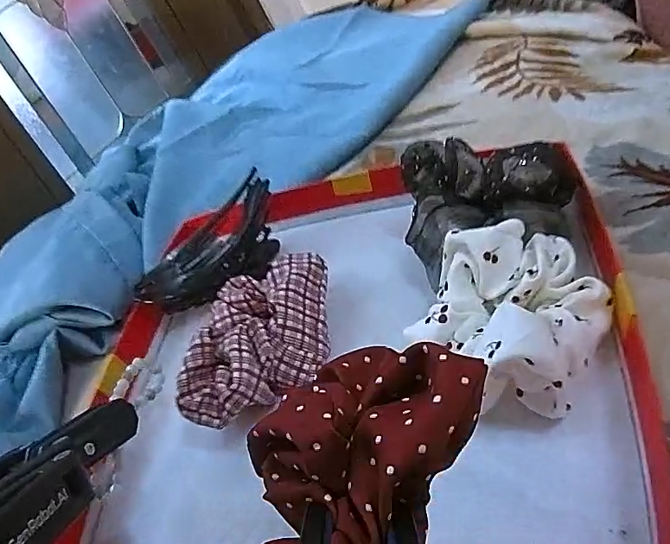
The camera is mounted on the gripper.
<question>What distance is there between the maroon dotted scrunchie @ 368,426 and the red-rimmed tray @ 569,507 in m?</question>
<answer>0.10</answer>
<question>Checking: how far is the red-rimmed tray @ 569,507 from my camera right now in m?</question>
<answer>0.16</answer>
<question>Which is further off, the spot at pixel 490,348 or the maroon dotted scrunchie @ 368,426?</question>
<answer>spot at pixel 490,348</answer>
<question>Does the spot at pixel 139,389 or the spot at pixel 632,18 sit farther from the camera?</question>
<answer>spot at pixel 632,18</answer>
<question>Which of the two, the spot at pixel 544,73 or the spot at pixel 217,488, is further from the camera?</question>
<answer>spot at pixel 544,73</answer>
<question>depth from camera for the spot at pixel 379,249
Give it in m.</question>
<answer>0.30</answer>
